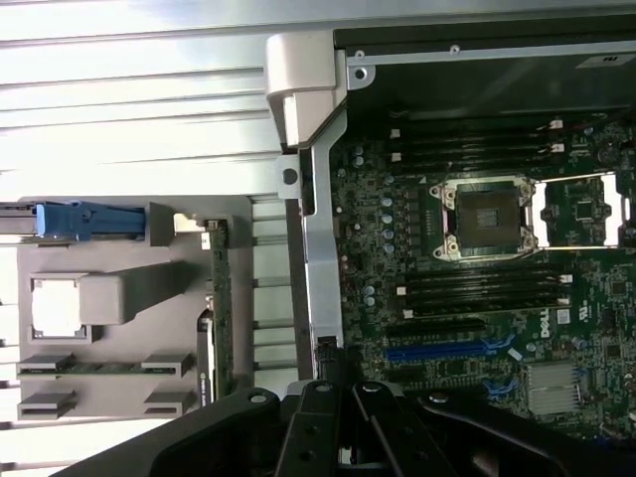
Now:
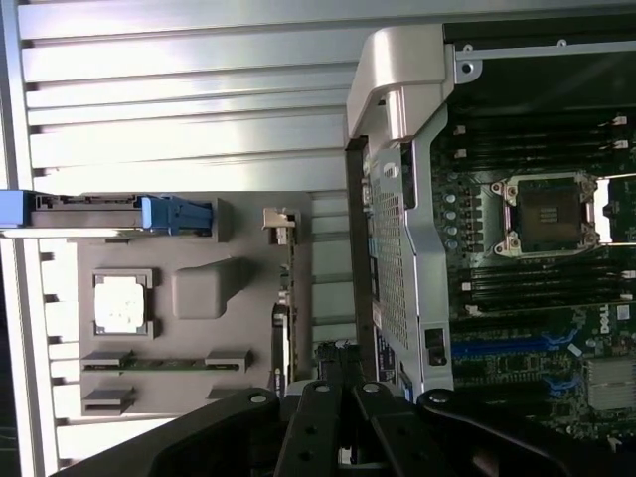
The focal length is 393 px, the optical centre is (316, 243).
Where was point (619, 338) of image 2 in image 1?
[559, 342]
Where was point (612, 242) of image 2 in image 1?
[550, 246]
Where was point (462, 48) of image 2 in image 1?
[354, 54]
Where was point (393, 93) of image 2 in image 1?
[287, 100]
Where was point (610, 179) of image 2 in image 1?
[547, 183]
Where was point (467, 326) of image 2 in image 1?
[405, 330]
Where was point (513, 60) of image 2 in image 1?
[409, 65]
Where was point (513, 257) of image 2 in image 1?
[452, 261]
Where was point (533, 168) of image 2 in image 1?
[472, 172]
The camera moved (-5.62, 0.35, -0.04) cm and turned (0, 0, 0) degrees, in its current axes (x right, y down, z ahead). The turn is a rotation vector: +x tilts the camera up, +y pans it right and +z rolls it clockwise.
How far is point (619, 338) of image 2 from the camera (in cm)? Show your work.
Match in image 1: (559, 342)
Lens distortion: small
Corrected for the turn = (559, 342) rotated by (0, 0, 0) degrees = (559, 342)
Disparity in x = 559 - 619 = -60 px
Pixels from centre = 559 - 316 = 243 px
Depth = (focal length * move right - pixels from centre * move ahead) / disparity = (393 * (-5.62) - 243 * (-0.04)) / (-60) = (-2208.66 - (-9.72)) / (-60) = -2198.94 / (-60) = 36.6 cm
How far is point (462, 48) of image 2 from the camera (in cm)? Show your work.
Match in image 1: (354, 54)
Lens distortion: small
Corrected for the turn = (354, 54) rotated by (0, 0, 0) degrees = (354, 54)
Disparity in x = 354 - 462 = -108 px
Pixels from centre = 354 - 316 = 38 px
Depth = (focal length * move right - pixels from centre * move ahead) / disparity = (393 * (-5.62) - 38 * (-0.04)) / (-108) = (-2208.66 - (-1.52)) / (-108) = -2207.14 / (-108) = 20.4 cm
